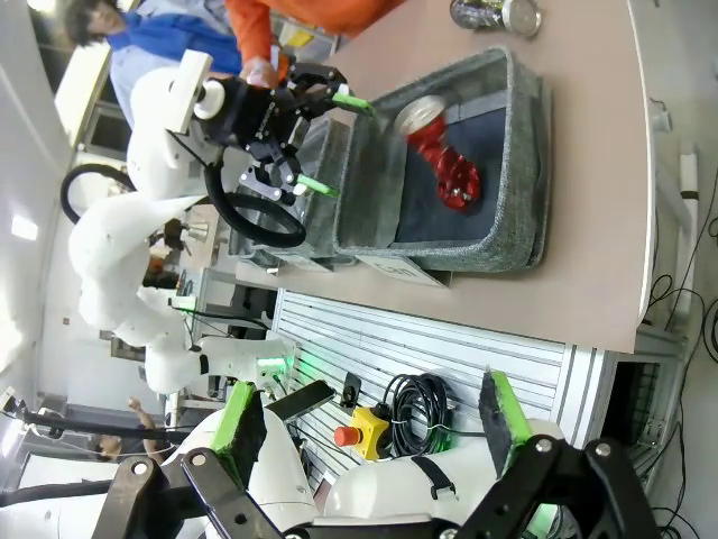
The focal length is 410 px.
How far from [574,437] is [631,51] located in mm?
452

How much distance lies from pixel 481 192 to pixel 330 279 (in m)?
0.358

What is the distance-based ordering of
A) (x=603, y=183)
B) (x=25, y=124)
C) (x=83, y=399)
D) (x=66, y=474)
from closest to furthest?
(x=603, y=183) → (x=25, y=124) → (x=66, y=474) → (x=83, y=399)

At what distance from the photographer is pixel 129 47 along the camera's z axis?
1.095 meters

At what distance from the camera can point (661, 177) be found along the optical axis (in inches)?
28.43

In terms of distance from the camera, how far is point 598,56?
33.8 cm

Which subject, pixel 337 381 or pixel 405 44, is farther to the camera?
pixel 337 381

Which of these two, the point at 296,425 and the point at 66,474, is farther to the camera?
the point at 66,474

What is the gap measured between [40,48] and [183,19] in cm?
269.4

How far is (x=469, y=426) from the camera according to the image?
572mm

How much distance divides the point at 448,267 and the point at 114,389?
592.3 centimetres

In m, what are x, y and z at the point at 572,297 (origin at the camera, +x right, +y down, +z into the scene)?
(0.201, 0.018, 0.350)

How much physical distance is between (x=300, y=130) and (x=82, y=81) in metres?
5.179

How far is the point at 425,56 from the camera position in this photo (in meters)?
0.600

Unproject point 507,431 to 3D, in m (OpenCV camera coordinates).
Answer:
(0.043, 0.045, 0.108)

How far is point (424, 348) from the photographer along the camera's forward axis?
701 millimetres

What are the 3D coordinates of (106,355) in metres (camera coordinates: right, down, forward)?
(-3.508, 1.074, 4.823)

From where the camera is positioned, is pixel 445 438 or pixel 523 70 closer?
pixel 523 70

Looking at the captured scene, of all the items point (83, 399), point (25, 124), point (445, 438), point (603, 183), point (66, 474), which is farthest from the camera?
point (83, 399)

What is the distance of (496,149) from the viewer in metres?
0.443

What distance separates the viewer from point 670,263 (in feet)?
3.137

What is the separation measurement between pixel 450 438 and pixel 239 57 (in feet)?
4.212

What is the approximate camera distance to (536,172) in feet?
1.221
